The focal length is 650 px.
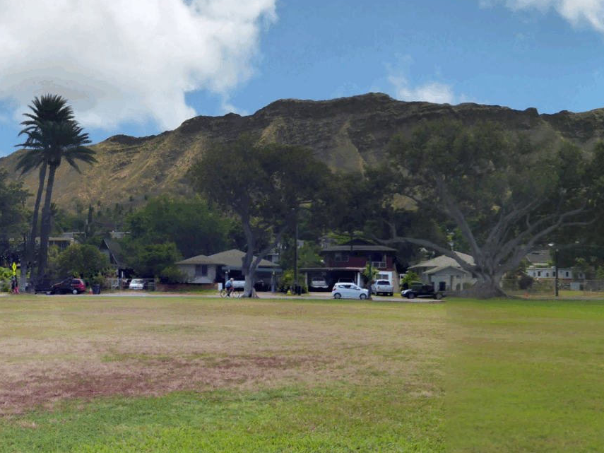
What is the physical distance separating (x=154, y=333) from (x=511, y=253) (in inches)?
2309

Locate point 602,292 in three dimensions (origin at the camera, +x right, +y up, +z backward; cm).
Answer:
(3268, -721, -7059)

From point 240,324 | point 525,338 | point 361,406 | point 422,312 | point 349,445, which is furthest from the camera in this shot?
point 422,312

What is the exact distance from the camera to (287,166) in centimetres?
6443

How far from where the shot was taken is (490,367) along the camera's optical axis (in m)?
12.6

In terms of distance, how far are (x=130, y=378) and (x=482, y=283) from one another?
53.0m

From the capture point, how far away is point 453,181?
61.2 m

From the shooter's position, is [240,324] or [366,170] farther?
[366,170]

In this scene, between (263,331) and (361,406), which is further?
(263,331)

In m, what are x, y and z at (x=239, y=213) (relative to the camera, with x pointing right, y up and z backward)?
(-6.44, 1.39, -66.87)

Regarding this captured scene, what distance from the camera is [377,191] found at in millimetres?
64521

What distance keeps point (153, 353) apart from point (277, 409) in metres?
7.18

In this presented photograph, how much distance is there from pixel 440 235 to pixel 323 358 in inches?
2275

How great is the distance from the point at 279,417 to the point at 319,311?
95.0 ft

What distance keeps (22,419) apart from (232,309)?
2994 cm

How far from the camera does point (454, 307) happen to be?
4621 cm

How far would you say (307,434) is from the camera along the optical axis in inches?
309

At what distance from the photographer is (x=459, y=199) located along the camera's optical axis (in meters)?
62.7

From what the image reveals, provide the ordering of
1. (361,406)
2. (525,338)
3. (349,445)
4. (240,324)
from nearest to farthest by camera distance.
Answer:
(349,445)
(361,406)
(525,338)
(240,324)

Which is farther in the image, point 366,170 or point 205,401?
point 366,170

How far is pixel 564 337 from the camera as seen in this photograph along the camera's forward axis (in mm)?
19786

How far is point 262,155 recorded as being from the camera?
6453 centimetres

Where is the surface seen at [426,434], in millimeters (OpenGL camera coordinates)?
(1492, -2494, -7780)
